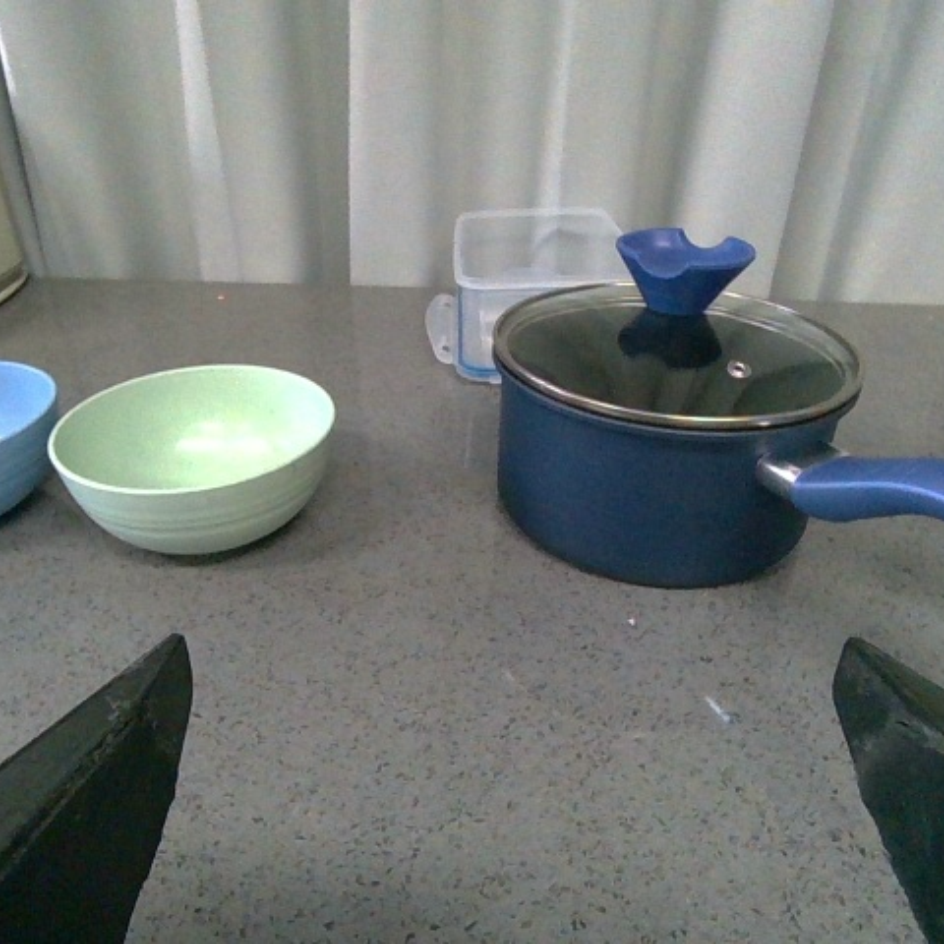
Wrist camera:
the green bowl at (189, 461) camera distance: 43.4 centimeters
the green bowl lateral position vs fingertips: left by 14.4 centimeters
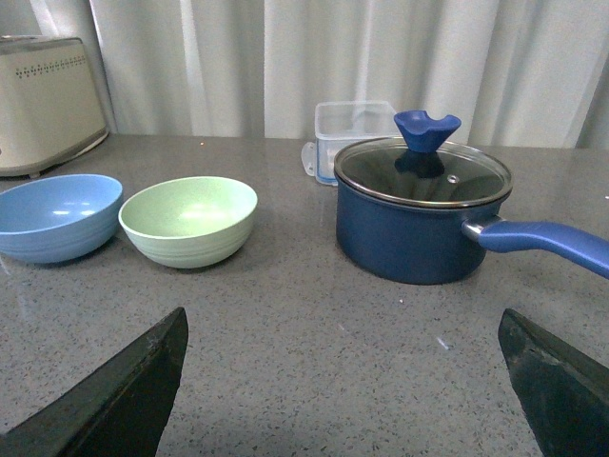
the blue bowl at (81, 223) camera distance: 35.6 centimeters
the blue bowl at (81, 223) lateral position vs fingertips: left by 22.0 centimeters
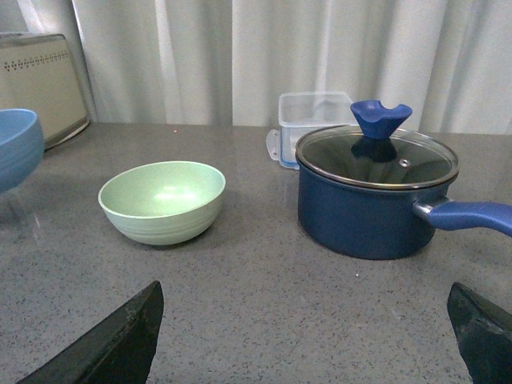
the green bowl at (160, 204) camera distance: 43.3 centimeters
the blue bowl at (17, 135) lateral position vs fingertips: left by 26.2 centimeters
